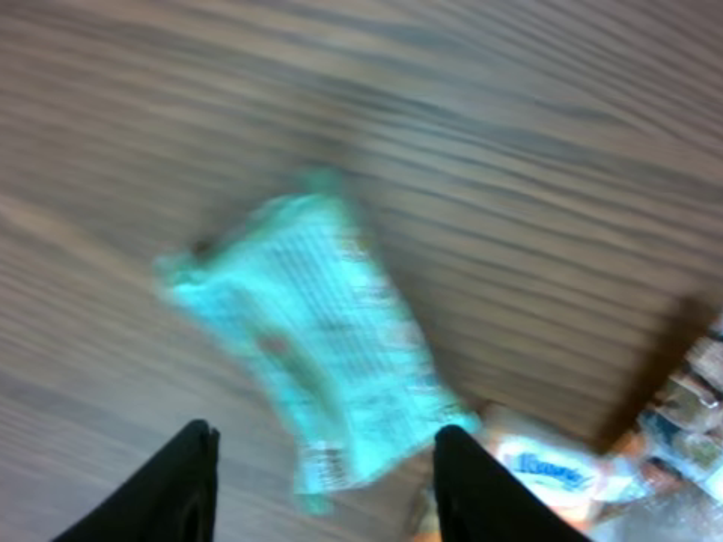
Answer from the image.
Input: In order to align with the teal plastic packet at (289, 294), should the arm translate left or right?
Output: Left.
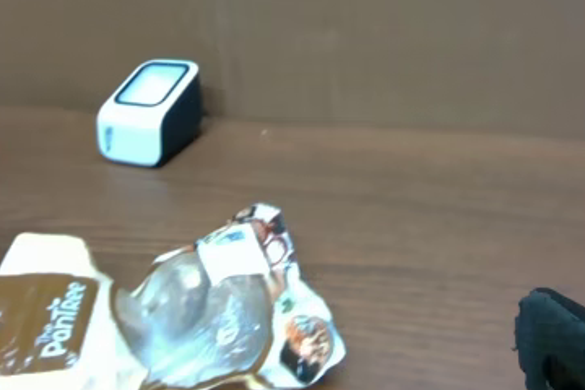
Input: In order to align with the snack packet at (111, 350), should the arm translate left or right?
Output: Left.
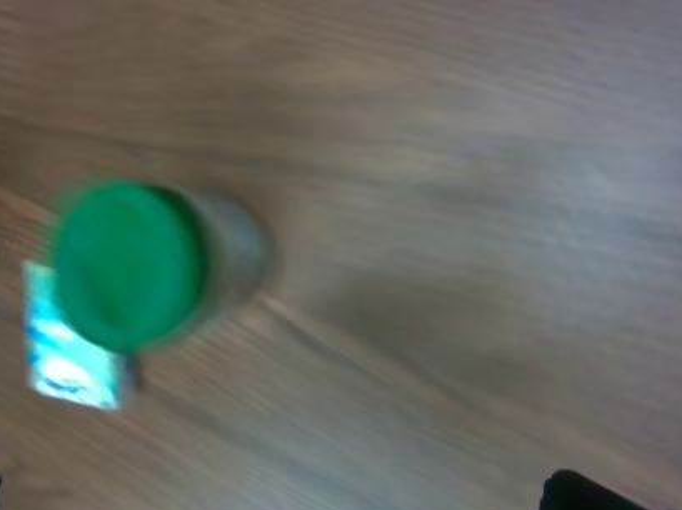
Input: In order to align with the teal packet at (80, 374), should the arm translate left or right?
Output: Left.
